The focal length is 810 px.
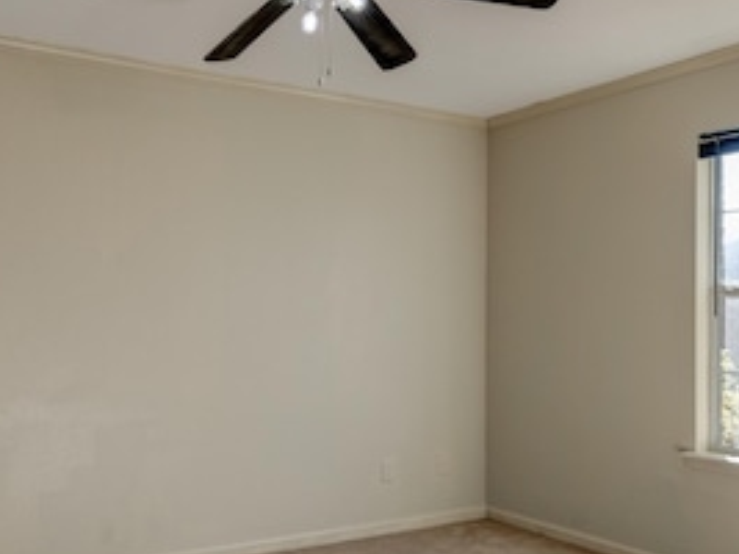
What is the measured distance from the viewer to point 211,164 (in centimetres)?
401

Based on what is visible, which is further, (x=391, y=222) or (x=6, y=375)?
(x=391, y=222)

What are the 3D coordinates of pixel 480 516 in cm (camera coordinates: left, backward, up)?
(-64, -501, -146)

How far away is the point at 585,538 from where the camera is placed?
4.48 m

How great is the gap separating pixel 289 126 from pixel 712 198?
208 centimetres

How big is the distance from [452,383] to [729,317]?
5.07 feet

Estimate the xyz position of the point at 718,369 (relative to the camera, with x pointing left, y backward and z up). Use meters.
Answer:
(-1.60, -4.07, -0.45)

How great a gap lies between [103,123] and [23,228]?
627mm

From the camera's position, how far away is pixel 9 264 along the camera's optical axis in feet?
11.1

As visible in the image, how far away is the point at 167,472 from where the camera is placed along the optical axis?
12.5ft

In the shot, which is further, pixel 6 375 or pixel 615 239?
pixel 615 239

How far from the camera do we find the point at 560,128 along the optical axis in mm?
4713

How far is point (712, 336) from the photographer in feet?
13.4

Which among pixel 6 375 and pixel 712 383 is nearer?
pixel 6 375

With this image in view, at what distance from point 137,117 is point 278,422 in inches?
66.7

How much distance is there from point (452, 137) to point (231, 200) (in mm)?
1573

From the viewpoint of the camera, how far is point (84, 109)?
3618 millimetres

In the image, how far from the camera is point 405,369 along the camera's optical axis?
4.73 metres

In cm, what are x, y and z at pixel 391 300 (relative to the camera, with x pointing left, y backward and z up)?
(-10, -469, -14)

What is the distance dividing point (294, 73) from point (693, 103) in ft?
6.18

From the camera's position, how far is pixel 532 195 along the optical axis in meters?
4.85
